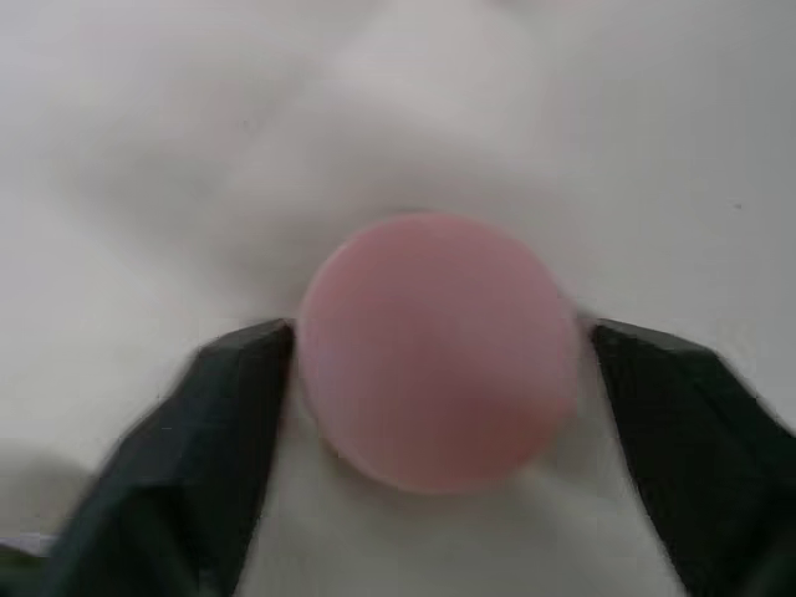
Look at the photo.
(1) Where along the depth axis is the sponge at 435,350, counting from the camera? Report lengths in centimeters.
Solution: It's roughly 8.3 cm from the lens.
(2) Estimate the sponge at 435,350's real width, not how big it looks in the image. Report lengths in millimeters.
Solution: Close to 49 mm.
